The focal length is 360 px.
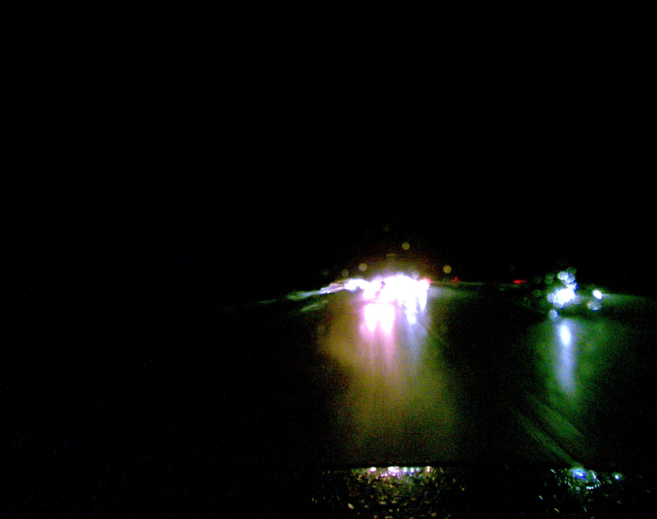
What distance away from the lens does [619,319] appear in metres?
11.0

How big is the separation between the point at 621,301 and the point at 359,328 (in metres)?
15.3

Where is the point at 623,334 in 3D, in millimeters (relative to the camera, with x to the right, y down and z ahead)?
(7774, 1946, 8405)

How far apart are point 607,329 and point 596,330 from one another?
380 millimetres

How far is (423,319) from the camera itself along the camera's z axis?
556 inches

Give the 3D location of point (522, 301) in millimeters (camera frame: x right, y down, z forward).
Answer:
(9295, 1973, 16084)

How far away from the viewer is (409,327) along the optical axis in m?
11.9

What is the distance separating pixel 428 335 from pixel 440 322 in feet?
9.39

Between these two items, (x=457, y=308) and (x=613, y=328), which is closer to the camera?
(x=613, y=328)

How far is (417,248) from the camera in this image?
74853mm

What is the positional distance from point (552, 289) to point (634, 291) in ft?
25.7

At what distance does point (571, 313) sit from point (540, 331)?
540 cm

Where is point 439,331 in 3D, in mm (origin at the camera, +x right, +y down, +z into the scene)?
(3473, 2209, 10746)

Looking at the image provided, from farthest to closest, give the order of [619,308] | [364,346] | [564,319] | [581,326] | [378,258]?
[378,258] → [619,308] → [564,319] → [581,326] → [364,346]

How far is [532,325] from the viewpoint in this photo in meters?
10.8

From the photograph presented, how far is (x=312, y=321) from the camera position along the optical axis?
15320 millimetres

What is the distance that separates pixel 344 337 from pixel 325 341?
79 cm

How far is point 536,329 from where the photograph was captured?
32.8 ft

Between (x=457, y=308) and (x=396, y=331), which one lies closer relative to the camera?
(x=396, y=331)

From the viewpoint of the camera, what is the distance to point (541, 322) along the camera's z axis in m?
11.2

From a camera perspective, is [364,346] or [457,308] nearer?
[364,346]

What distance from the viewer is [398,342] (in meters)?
9.29

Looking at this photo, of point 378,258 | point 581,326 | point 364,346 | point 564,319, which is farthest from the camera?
point 378,258
